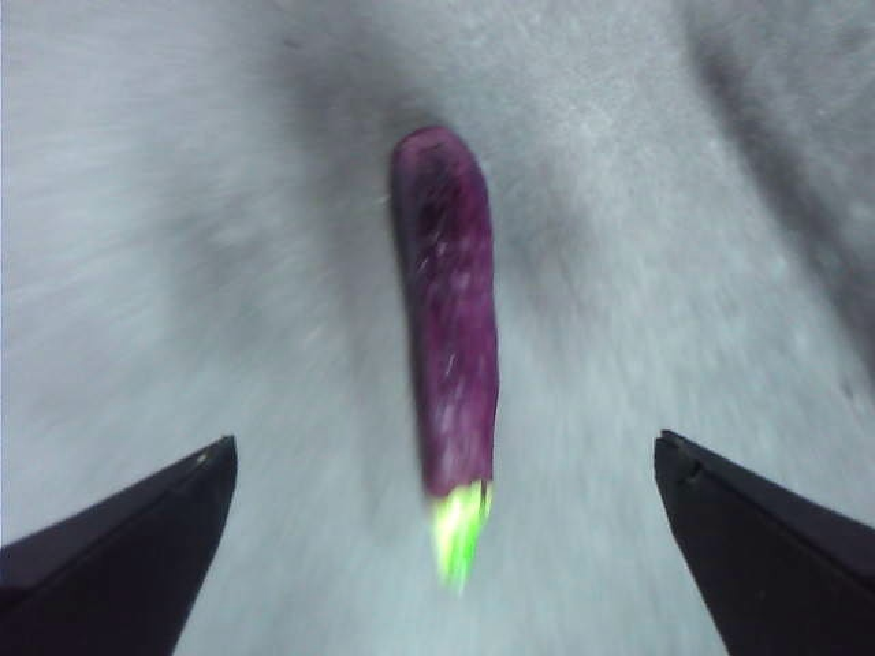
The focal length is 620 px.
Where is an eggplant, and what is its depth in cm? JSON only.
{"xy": [451, 342], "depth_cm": 25.2}
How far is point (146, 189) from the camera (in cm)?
28.7
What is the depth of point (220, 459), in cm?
12.0
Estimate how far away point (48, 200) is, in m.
0.284
